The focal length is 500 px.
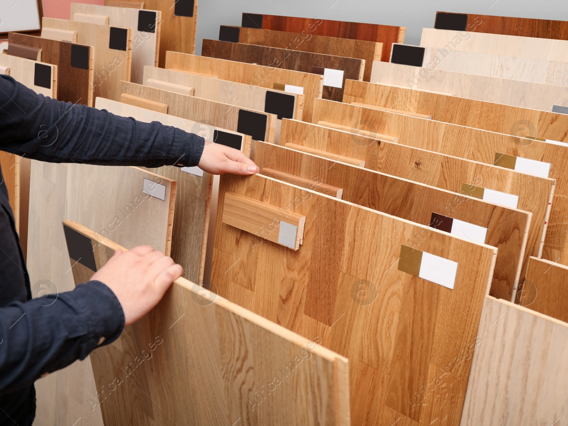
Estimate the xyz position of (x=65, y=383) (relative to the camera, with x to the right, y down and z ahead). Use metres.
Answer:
(-0.61, 0.47, 1.40)

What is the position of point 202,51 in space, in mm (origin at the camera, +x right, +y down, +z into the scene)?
(-359, -715, 2238)

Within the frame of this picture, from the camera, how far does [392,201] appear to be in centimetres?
99

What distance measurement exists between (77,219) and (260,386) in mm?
920

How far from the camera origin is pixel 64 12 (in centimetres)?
348

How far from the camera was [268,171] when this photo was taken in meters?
1.16

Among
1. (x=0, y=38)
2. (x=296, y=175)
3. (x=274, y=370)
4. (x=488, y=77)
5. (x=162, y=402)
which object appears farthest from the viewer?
(x=0, y=38)

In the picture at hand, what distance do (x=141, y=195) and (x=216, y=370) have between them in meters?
0.58

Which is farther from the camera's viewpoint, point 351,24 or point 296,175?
point 351,24

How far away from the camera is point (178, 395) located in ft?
2.51

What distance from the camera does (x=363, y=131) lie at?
136 cm

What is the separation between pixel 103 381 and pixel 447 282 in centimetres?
65

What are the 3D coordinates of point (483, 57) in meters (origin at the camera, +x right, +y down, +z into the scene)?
(0.67, -0.52, 1.69)

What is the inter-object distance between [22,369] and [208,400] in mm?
268

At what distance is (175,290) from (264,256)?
43cm

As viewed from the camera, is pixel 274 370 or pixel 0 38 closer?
pixel 274 370

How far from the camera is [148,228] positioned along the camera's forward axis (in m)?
1.16

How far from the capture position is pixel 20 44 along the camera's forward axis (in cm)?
222

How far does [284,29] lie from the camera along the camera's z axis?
2.52 meters

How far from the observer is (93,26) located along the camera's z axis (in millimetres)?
2104

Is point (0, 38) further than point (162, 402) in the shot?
Yes

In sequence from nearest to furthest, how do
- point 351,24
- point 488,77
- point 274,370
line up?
point 274,370
point 488,77
point 351,24

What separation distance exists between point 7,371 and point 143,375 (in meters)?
0.29
